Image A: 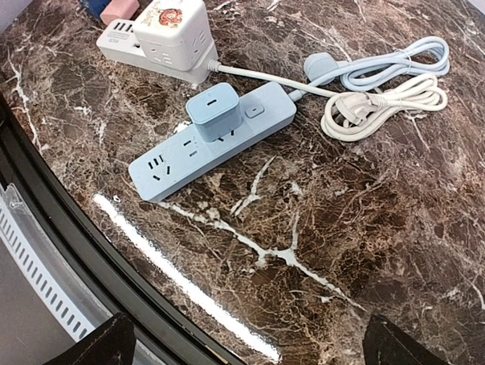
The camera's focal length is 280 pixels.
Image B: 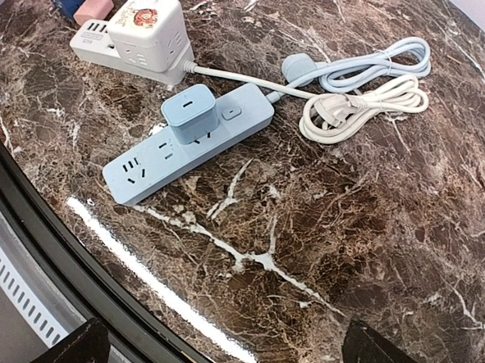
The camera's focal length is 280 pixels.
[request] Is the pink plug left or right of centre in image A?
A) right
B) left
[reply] B
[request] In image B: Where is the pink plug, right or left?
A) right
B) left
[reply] B
